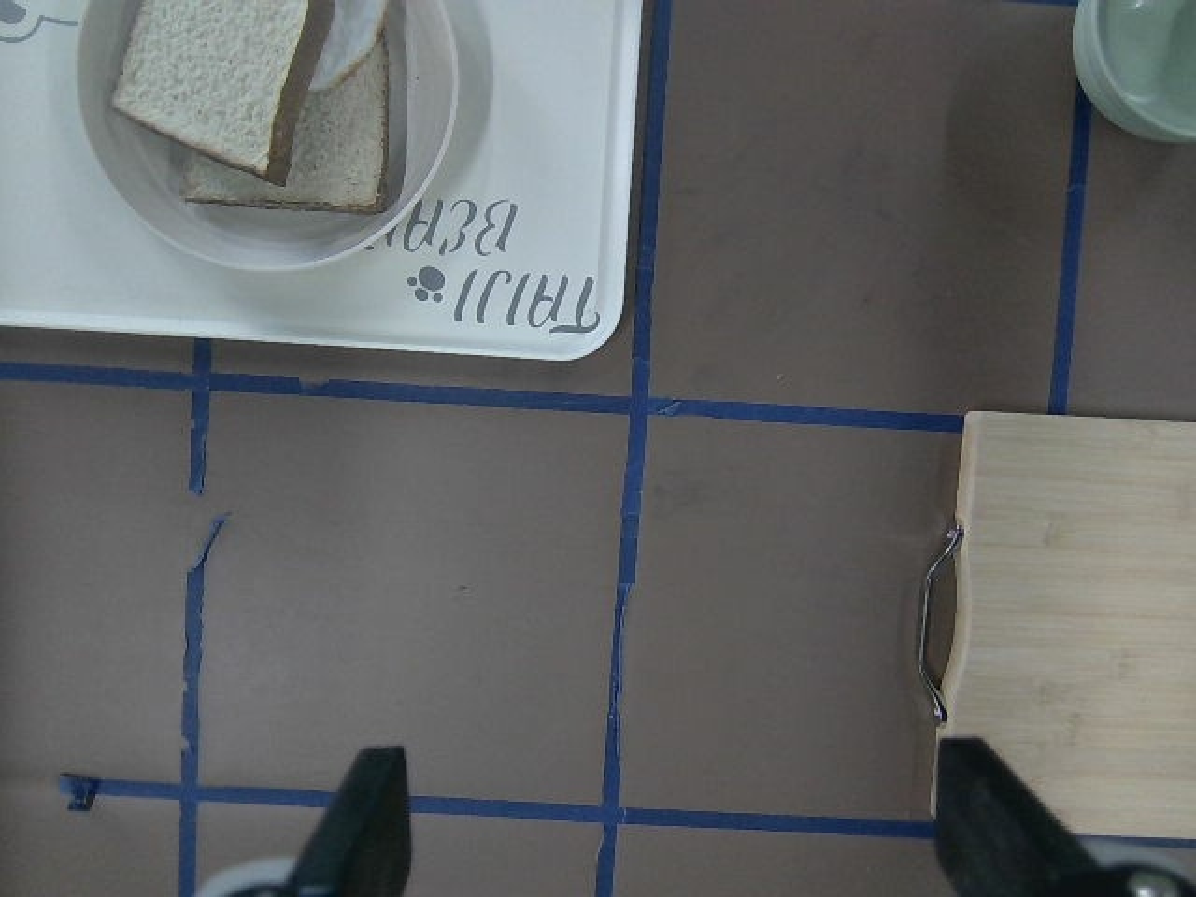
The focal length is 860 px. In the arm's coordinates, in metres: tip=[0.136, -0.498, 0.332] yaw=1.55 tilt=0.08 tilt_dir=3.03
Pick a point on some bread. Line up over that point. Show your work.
Bread: at (217, 70)
Spot straight below the gripper: (621, 542)
Error right in the picture ~ -0.201 m
Error up in the picture ~ 0.249 m
Picture right, in the arm's axes = (cos(yaw), sin(yaw)) = (cos(1.55), sin(1.55)) = (0.021, 1.000)
Picture up, in the arm's axes = (-sin(yaw), cos(yaw)) = (-1.000, 0.021)
Move = error right * picture right + error up * picture up = -0.201 * (0.021, 1.000) + 0.249 * (-1.000, 0.021) = (-0.253, -0.196) m
New position = tip + move = (0.136, -0.498) + (-0.253, -0.196) = (-0.117, -0.694) m
Length of the move = sqrt((-0.253)**2 + (-0.196)**2) = 0.320 m
Lined up before moving (within 0.02 m)? 0.320 >= 0.02, so no
